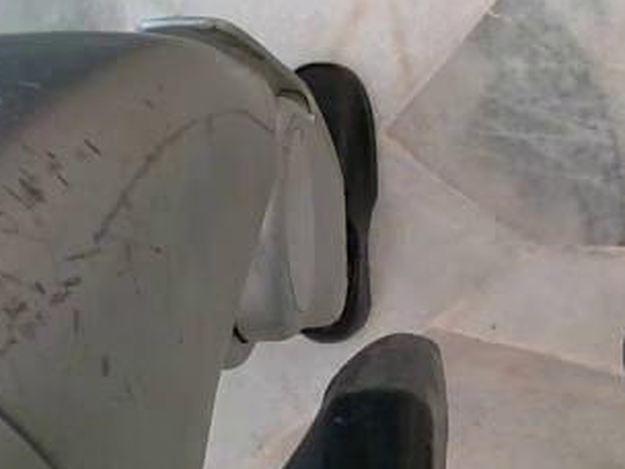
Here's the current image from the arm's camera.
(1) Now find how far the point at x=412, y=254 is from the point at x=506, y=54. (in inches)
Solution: ~6.1 inches
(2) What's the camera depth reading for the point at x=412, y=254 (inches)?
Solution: ~23.8 inches
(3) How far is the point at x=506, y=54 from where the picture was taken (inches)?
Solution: ~22.6 inches
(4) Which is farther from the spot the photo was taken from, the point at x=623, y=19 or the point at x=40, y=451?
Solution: the point at x=623, y=19
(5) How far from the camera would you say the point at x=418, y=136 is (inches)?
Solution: ~23.3 inches
